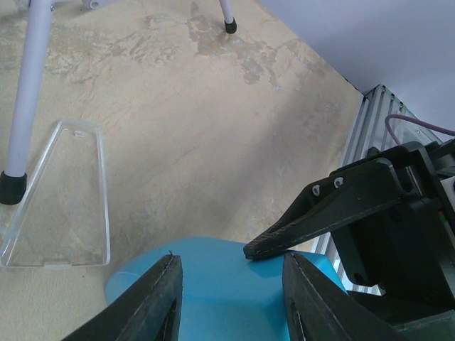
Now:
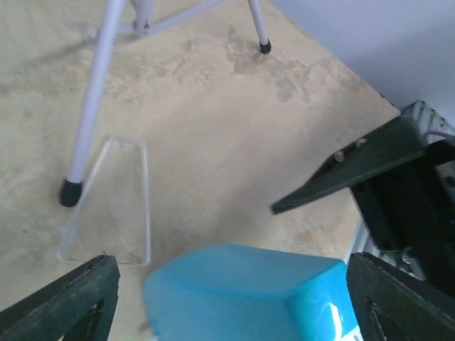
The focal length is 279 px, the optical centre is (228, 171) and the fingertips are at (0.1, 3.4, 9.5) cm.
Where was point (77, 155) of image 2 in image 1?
[15, 146]
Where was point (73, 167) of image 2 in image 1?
[12, 159]
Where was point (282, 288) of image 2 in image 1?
[260, 296]
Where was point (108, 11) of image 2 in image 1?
out of view
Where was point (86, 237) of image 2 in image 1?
[33, 237]
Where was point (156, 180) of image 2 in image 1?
[114, 171]
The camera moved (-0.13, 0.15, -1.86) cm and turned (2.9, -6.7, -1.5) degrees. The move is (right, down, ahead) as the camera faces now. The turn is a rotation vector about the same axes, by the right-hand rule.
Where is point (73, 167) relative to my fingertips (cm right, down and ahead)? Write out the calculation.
In image 1: (12, 159)
Lens distortion: small, but there's too little parallax to triangulate reliably
Estimated depth ≈ 25.2 cm
Right of the camera ≈ -14.2 cm
Down from the camera ≈ -0.4 cm
Offset = (right, down, depth) - fingertips = (-14.2, -0.4, 25.2) - (0.1, 3.4, 9.5) = (-14.3, -3.8, 15.7) cm
Would the fingertips close on that exact spot? no
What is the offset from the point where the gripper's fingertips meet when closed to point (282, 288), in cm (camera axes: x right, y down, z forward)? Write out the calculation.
In image 1: (260, 296)
Lens distortion: small
With the camera's turn undone = (260, 296) rotated by (-2.9, 6.7, 1.5) degrees = (291, 317)
Parallax in y = 317 - 288 = 29 px
Pixels from centre = 317 - 171 = 146 px
Depth = (focal length · move down - pixels from centre · move ahead) / parallax = (279 · 0.15 - 146 · (-1.86)) / 29 = (41.85 - (-271.56)) / 29 = 313.41 / 29 = 10.8 cm
Right of the camera = (x - centre x) · depth / focal length = (282 - 228) · 10.8 / 279 = 2.1 cm
Down from the camera = (y - centre y) · depth / focal length = (288 - 171) · 10.8 / 279 = 4.5 cm
Offset = (right, down, depth) - fingertips = (2.1, 4.5, 10.8) - (0.1, 3.4, 9.5) = (2.0, 1.1, 1.3) cm
Would the fingertips close on that exact spot? maybe
